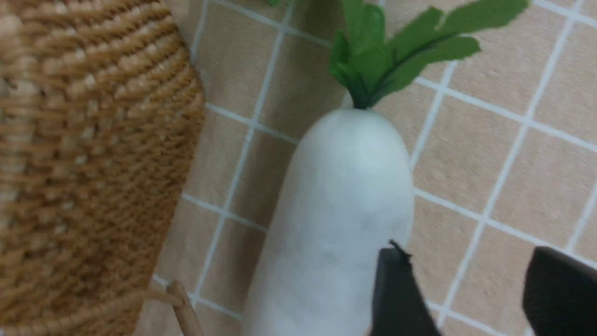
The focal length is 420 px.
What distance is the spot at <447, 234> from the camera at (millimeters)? approx. 198 mm
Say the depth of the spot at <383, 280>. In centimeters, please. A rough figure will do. approx. 10 cm
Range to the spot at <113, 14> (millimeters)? approx. 135 mm
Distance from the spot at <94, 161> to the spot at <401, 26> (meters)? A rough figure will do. approx. 0.14 m
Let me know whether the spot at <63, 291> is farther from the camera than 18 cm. nope
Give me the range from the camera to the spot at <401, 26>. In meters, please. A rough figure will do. approx. 0.19 m
